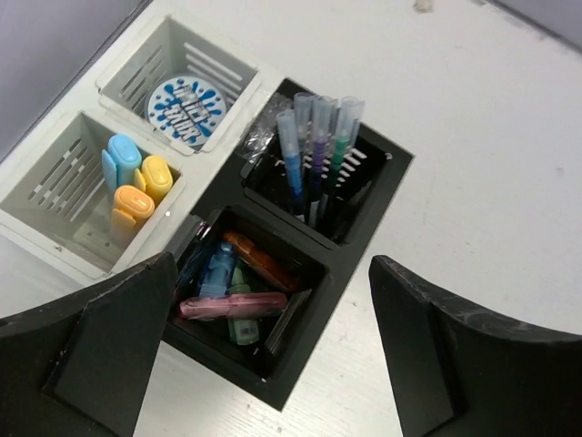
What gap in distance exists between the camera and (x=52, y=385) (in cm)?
7.4

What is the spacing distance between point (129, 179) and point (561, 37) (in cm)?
61.2

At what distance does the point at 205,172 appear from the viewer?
22.3 centimetres

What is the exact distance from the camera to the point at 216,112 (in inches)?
10.70

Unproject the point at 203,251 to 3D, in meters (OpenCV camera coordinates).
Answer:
(-0.053, 0.019, 0.233)

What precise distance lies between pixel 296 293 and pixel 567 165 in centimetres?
38.8

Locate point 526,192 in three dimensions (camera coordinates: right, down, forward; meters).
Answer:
(0.284, -0.034, 0.413)

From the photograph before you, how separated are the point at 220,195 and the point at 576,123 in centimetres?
48.2

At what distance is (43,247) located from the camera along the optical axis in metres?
0.199

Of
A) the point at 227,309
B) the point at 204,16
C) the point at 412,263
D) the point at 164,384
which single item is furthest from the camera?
the point at 204,16

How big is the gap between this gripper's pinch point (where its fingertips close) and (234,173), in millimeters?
94

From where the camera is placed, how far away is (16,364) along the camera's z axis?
0.064m

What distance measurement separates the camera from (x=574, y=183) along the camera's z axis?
427 millimetres

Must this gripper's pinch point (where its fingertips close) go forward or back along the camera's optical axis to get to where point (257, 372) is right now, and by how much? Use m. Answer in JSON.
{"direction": "forward", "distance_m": 0.058}

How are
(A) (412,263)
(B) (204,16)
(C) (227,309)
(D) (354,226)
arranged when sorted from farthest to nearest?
(B) (204,16) > (A) (412,263) > (C) (227,309) > (D) (354,226)

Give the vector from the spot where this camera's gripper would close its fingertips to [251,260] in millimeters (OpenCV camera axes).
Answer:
(-20, 13, 124)

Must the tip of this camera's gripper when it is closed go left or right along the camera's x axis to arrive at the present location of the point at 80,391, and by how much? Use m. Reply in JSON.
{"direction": "left", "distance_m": 0.043}

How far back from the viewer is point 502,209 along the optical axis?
1.322 ft

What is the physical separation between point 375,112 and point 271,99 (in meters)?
0.205

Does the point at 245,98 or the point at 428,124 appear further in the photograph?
the point at 428,124

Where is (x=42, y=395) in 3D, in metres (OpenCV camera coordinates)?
(-0.049, 0.035, 0.071)

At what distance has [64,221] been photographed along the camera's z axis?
0.899 feet

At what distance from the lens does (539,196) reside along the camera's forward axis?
1.362 feet

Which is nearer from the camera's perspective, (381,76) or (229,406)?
(229,406)

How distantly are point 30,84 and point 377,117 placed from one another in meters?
0.365

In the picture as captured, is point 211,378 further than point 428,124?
No
